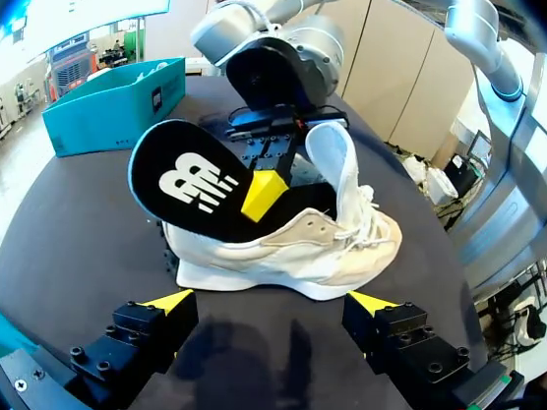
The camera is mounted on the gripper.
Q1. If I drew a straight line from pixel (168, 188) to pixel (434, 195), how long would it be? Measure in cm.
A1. Roughly 247.1 centimeters

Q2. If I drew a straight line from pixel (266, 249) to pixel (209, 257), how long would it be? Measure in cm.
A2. Roughly 5.2 centimeters

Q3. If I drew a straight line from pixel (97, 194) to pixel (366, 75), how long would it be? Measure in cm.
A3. Roughly 234.9 centimeters

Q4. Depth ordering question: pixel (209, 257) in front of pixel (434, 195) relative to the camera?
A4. Yes

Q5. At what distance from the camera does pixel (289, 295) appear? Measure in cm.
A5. Roughly 21.7 centimeters

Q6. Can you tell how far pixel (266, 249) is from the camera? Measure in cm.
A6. Roughly 16.9 centimeters

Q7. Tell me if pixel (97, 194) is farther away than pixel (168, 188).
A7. Yes

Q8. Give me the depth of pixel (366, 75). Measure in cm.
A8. Roughly 171.0 centimeters

